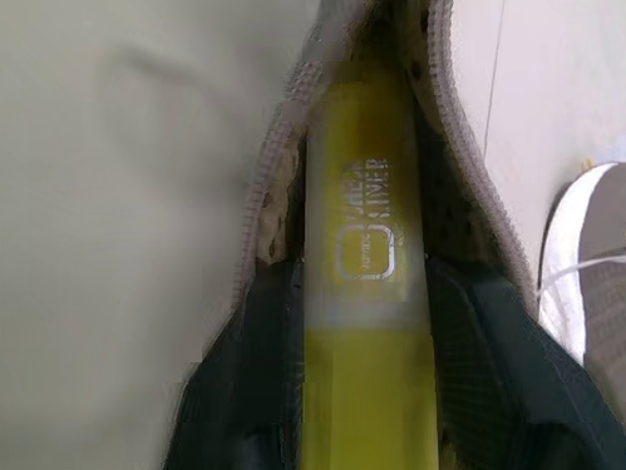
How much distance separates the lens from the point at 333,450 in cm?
8.5

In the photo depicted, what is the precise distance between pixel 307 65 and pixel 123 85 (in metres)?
0.077

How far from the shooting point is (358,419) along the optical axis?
86 mm

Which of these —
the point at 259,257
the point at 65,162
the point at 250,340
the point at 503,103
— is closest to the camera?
the point at 250,340

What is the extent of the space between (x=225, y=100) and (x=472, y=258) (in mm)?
116

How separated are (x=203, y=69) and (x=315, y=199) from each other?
0.309ft

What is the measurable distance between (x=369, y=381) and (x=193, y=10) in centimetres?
13.8

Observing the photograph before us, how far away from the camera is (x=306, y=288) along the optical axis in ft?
0.307

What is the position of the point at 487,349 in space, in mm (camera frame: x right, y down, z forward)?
(23, 15, 66)

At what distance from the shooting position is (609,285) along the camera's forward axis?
1.247 feet

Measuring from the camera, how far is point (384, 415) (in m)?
0.086

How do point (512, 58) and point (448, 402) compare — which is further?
point (512, 58)

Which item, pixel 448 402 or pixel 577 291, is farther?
pixel 577 291

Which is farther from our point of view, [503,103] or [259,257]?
[503,103]

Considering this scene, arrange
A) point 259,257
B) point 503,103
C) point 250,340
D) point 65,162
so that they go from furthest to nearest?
point 503,103 → point 65,162 → point 259,257 → point 250,340

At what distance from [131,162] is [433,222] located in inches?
3.79

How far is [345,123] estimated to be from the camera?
4.04 inches

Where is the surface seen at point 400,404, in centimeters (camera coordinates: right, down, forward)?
(1.5, 3.0, 8.6)

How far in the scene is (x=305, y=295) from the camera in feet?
0.305

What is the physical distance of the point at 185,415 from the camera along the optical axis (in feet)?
0.206

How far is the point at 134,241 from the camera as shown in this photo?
0.152 meters

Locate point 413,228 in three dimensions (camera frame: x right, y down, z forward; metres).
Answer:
(0.019, -0.001, 0.095)

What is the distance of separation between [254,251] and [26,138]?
0.258 feet
